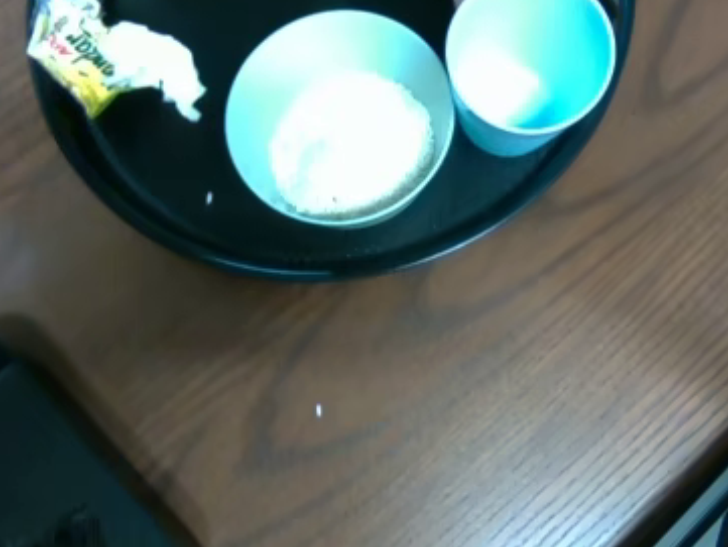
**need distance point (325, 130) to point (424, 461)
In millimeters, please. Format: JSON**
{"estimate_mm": 192}

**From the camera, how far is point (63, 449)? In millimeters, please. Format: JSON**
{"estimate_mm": 368}

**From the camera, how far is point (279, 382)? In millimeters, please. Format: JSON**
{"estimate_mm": 365}

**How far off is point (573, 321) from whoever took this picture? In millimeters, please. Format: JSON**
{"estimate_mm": 352}

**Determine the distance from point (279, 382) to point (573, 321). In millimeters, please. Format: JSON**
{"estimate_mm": 166}

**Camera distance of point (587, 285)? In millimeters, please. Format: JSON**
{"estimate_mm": 356}

